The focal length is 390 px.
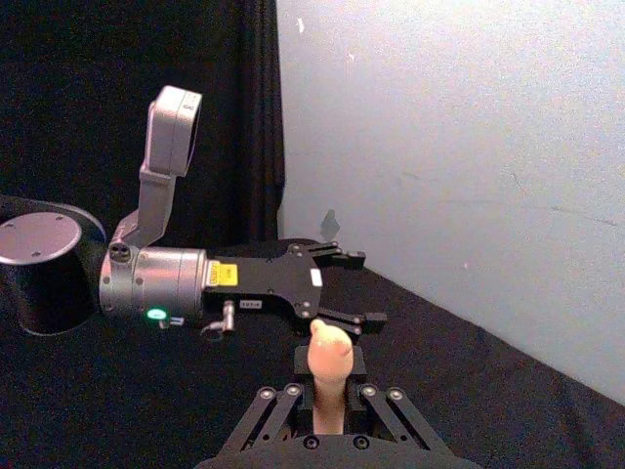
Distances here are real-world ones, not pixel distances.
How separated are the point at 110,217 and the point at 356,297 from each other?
1.912 feet

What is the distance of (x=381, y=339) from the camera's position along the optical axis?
485 mm

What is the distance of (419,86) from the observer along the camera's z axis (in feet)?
1.83

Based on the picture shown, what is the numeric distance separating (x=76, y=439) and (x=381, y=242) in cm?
50.5

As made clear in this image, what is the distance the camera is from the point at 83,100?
30.17 inches

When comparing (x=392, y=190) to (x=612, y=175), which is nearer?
(x=612, y=175)

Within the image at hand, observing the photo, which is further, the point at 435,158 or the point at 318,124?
the point at 318,124

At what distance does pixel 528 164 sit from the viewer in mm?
438

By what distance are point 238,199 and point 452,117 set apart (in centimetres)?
58.7

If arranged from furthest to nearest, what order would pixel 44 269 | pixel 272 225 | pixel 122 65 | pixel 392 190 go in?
pixel 272 225, pixel 122 65, pixel 392 190, pixel 44 269

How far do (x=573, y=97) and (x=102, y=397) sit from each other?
1.827ft

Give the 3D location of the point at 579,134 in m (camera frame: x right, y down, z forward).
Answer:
(0.276, -0.103, 0.390)

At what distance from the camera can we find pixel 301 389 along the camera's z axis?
5.19 inches

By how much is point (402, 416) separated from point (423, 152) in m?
0.50

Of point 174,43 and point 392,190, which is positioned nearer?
point 392,190

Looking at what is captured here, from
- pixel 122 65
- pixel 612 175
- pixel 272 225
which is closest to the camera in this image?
pixel 612 175

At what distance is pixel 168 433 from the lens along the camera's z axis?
1.074ft

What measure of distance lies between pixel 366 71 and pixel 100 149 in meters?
0.57

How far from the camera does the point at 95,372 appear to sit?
15.72 inches

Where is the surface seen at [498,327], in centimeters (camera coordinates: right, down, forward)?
(24.6, 12.2, 50.0)

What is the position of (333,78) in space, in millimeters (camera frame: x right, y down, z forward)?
(43, -297, 730)

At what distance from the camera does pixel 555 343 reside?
17.31 inches

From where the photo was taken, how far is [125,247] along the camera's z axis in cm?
27.3
